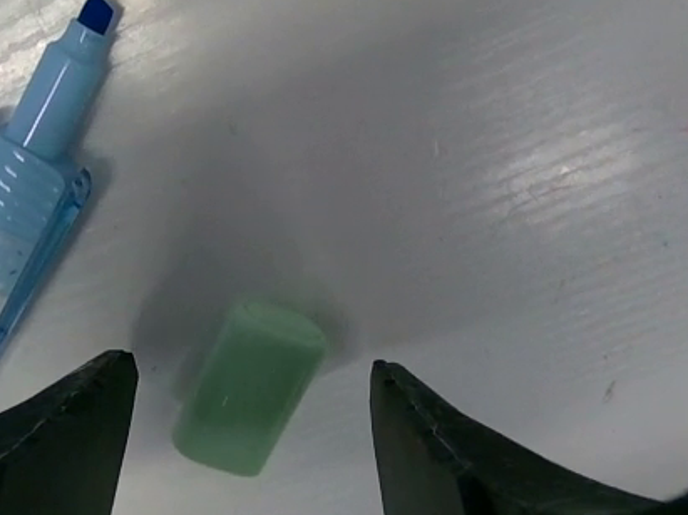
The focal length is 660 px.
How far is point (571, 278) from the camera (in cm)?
15.6
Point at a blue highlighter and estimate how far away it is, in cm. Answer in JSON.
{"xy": [9, 199], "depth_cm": 12.6}
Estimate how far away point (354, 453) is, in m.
0.17
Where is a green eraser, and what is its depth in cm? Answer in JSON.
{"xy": [265, 358], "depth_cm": 14.1}
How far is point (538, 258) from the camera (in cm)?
15.4
